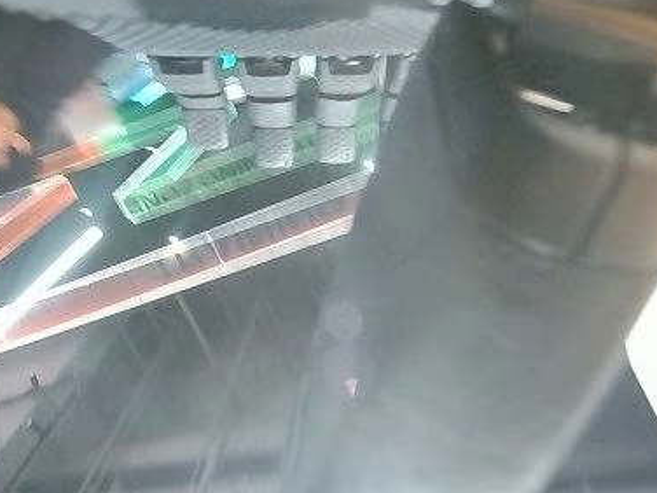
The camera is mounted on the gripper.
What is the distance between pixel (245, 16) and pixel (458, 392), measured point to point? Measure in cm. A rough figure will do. 5cm
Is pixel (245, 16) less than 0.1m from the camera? Yes
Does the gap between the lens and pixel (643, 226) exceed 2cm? Yes
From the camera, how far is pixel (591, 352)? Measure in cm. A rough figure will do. 6cm
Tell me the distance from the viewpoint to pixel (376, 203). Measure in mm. 62mm
